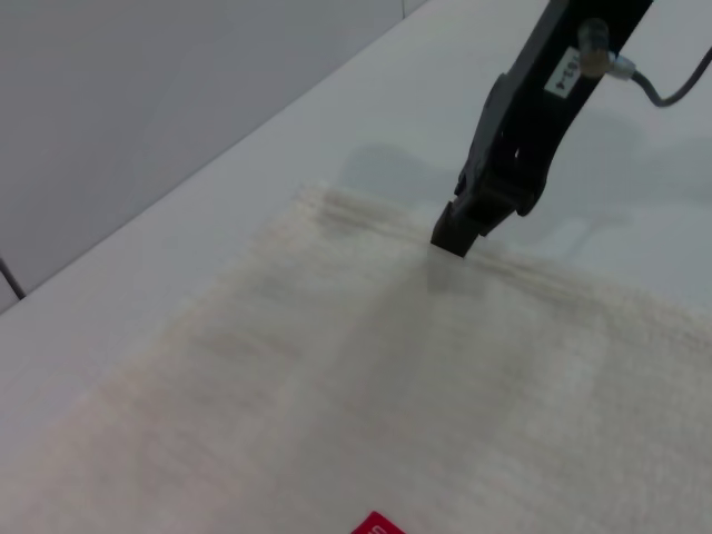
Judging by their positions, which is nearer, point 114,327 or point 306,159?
point 114,327

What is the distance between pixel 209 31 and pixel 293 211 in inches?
5.19

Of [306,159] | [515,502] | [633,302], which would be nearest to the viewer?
[515,502]

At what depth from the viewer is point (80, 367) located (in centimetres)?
35.0

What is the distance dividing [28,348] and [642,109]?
40.0cm

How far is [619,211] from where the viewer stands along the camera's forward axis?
0.378 metres

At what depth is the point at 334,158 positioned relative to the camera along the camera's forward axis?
459mm

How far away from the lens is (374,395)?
30.9 centimetres

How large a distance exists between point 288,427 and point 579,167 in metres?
0.239

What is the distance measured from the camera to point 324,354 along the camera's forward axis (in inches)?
13.05

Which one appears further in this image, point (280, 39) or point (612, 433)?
point (280, 39)

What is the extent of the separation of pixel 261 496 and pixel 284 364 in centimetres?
6.9

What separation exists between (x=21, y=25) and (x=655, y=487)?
36.1 centimetres

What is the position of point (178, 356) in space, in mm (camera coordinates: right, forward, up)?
(-86, 345, -44)

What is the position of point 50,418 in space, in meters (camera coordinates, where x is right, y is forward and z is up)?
(-0.143, 0.328, -0.071)

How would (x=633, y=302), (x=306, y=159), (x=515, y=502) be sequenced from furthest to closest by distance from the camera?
1. (x=306, y=159)
2. (x=633, y=302)
3. (x=515, y=502)

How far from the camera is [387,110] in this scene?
0.494 m

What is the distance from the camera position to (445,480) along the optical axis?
0.274 m

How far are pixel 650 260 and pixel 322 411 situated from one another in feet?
0.602

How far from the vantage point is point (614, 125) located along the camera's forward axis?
0.439 m

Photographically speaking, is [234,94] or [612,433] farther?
[234,94]

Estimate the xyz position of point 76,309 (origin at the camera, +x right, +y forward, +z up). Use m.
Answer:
(-0.153, 0.384, -0.022)

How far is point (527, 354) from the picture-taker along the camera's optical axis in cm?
31.4
